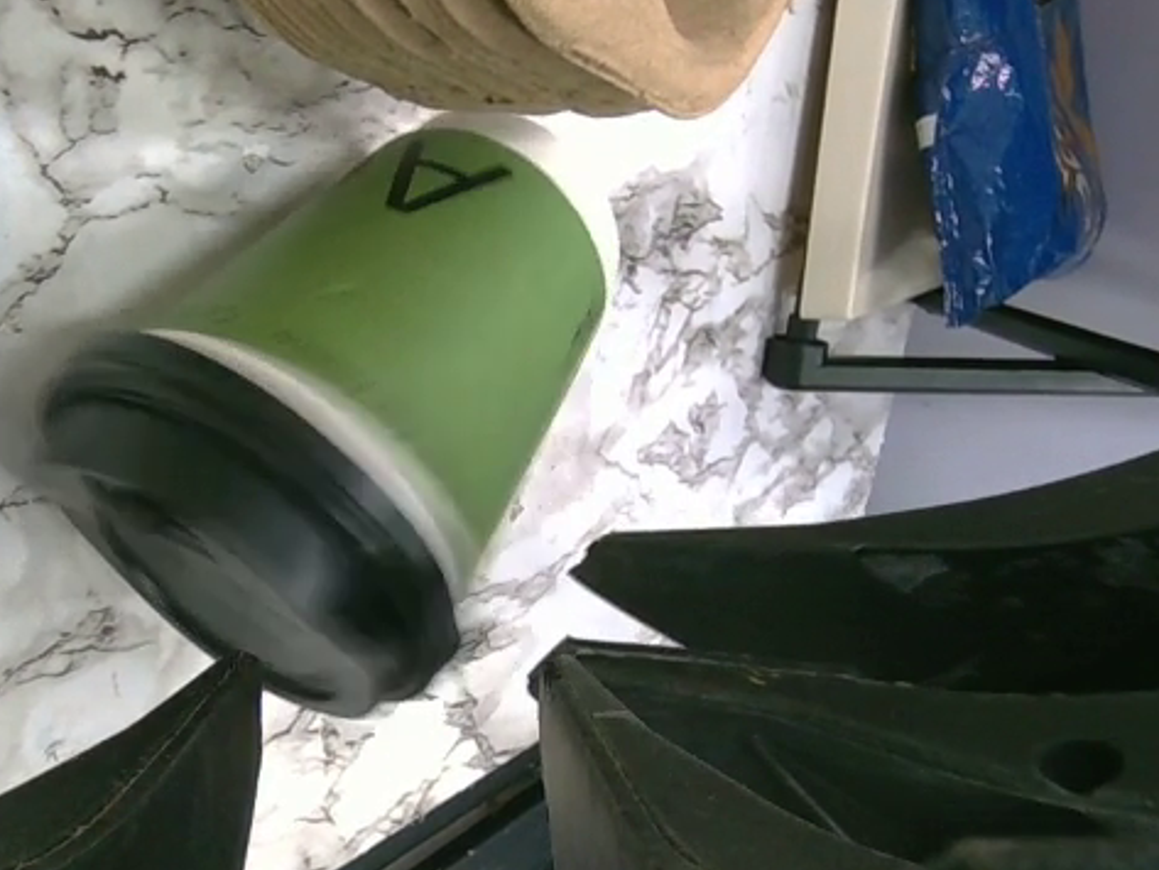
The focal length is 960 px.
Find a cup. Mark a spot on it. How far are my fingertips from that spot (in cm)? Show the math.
Where the fingertips would meet: at (398, 677), depth ~ 14.9 cm
Cup: at (300, 452), depth ~ 14.6 cm
Forward = object depth - fingertip depth = 14.6 - 14.9 = -0.3 cm
Right of the fingertips ~ -1.5 cm
Down from the fingertips ~ -3.4 cm
Distance = sqrt(forward**2 + right**2 + down**2) = sqrt((-0.3)**2 + (-1.5)**2 + (-3.4)**2) = 3.7 cm
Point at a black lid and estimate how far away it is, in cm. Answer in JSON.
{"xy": [224, 506], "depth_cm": 14.4}
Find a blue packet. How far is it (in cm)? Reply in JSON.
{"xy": [1008, 140], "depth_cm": 37.8}
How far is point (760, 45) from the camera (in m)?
0.169
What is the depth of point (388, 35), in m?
0.141
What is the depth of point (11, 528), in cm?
19.4
